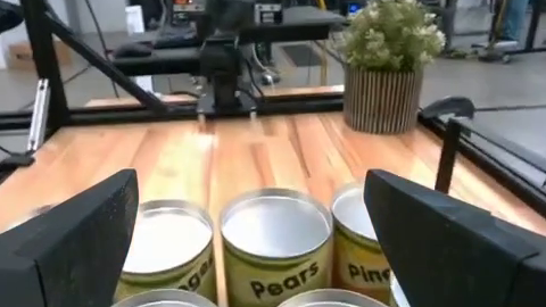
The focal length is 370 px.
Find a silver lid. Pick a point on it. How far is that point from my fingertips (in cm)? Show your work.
Where the fingertips would meet: pixel (258, 181), depth: about 10.9 cm
Silver lid: pixel (274, 220), depth: about 22.5 cm
Forward = object depth - fingertip depth = 22.5 - 10.9 = 11.6 cm
Right of the fingertips: about 2.1 cm
Down from the fingertips: about 4.3 cm
Total distance = sqrt(forward^2 + right^2 + down^2) = sqrt(11.6^2 + 2.1^2 + 4.3^2) = 12.5 cm
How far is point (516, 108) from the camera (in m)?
2.835
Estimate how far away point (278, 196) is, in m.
0.247
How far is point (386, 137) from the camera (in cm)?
64.4
